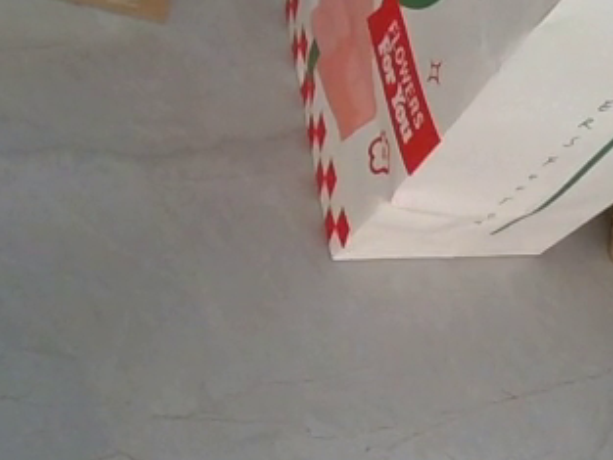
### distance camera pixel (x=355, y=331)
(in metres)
0.317m from the camera.

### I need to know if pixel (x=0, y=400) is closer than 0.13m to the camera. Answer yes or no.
No

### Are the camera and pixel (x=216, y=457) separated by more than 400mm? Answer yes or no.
No

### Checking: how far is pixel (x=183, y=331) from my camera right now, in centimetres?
Somewhere near 29.2cm.

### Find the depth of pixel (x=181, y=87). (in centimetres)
Roughly 34.2cm from the viewpoint.

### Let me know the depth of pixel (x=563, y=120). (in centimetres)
Depth: 24.4cm.

